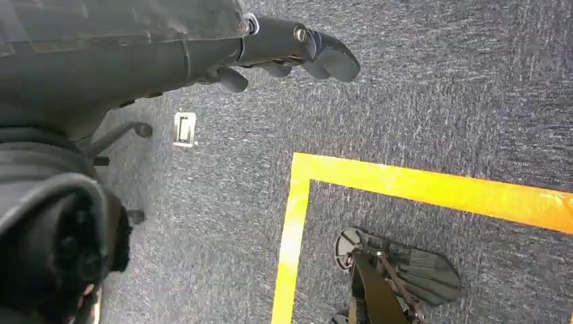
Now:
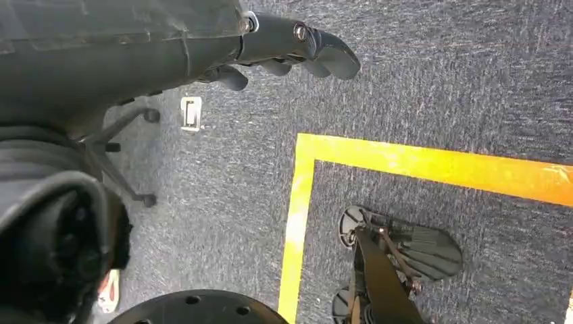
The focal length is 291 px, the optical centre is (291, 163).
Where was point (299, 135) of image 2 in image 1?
[295, 154]
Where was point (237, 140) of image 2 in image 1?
[231, 158]
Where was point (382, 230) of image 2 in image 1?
[379, 253]
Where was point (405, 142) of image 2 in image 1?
[401, 164]
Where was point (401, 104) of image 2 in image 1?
[398, 127]
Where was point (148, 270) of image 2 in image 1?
[132, 290]
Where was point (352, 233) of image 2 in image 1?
[349, 255]
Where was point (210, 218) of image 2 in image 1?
[201, 236]
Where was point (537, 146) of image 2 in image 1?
[532, 172]
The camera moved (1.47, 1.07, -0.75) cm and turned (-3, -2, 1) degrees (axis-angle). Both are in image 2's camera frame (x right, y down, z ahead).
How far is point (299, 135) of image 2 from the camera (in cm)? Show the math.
In image 1: (295, 154)
Lens distortion: small
With the camera's turn undone = (295, 154) rotated by (3, 2, -1) degrees = (305, 139)
Parallax in x = 305 − 299 = 6 px, too small to triangulate
Depth by eye ≈ 74.0 cm
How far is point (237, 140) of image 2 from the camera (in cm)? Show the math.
In image 1: (231, 158)
Lens distortion: small
With the camera's turn undone = (231, 158) rotated by (3, 2, -1) degrees = (241, 144)
Parallax in x = 241 − 237 = 4 px, too small to triangulate
Depth by eye ≈ 88.3 cm
